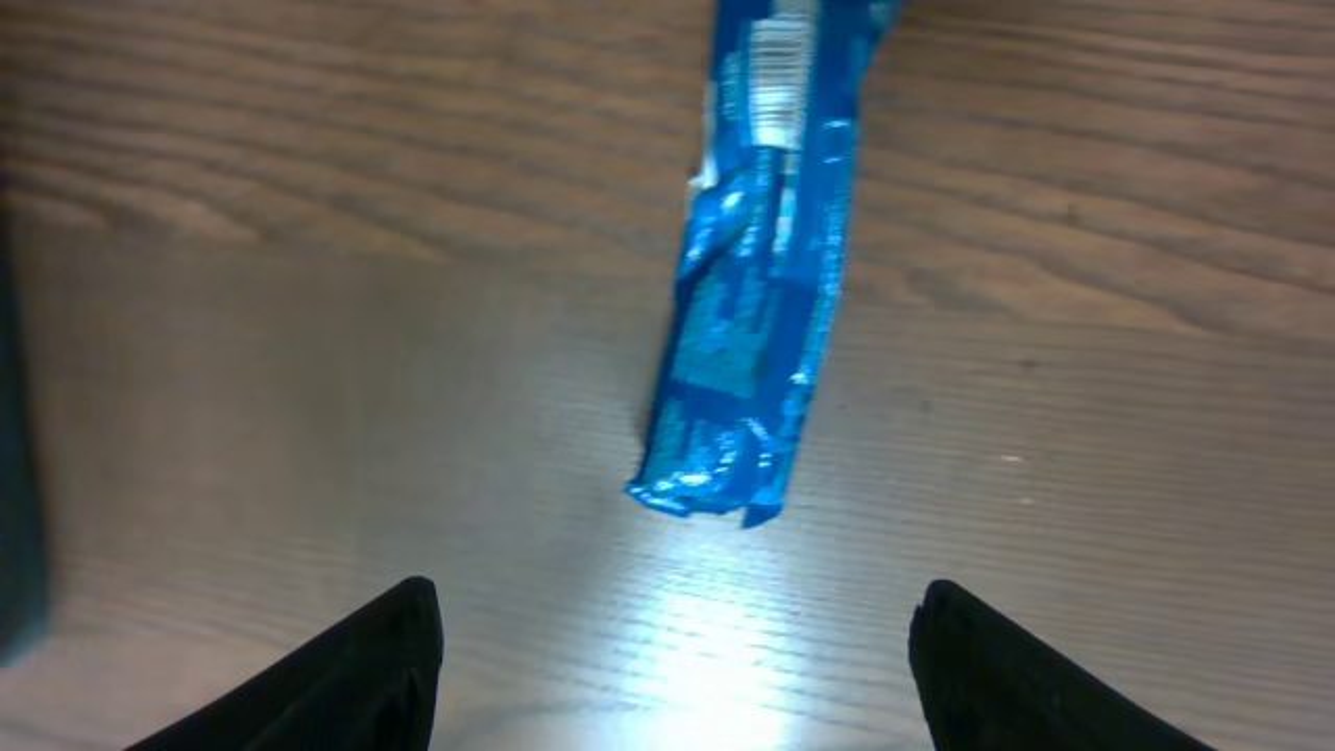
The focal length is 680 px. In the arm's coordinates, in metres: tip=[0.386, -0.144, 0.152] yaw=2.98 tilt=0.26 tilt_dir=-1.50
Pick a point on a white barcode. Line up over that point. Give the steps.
White barcode: pixel (789, 63)
Spot straight below the gripper: (695, 396)
Error right in the picture ≈ 0.025 m
Error up in the picture ≈ 0.101 m
Picture right, in the arm's axes = (cos(yaw), sin(yaw)) = (cos(2.98), sin(2.98)) = (-0.987, 0.161)
Picture up, in the arm's axes = (-sin(yaw), cos(yaw)) = (-0.161, -0.987)
Move = error right * picture right + error up * picture up = 0.025 * (-0.987, 0.161) + 0.101 * (-0.161, -0.987) = (-0.041, -0.096) m
Target = tip + move = (0.386, -0.144) + (-0.041, -0.096) = (0.345, -0.240) m
Length of the move = sqrt((-0.041)^2 + (-0.096)^2) = 0.104 m
Lined up to begin with (within 0.02 m)? 0.104 >= 0.02, so no
